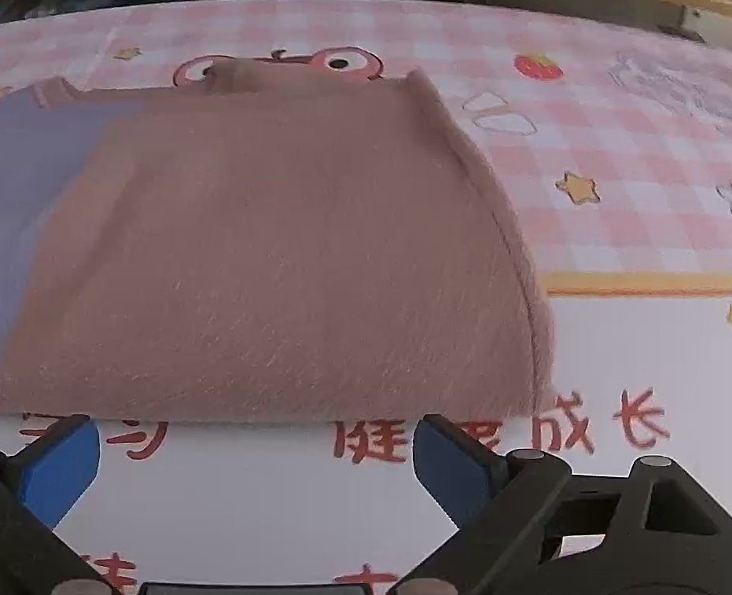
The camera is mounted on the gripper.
distance from camera to the surface at x=627, y=498 in meters? A rough figure will do. Answer: About 0.08 metres.
Let me know whether the surface at x=693, y=44 is farther from the camera than 0.8 metres. (yes/no) Answer: No.
Report the depth value at the surface at x=332, y=507. I need it in meters. A rough figure will do. Answer: Roughly 0.19 metres.
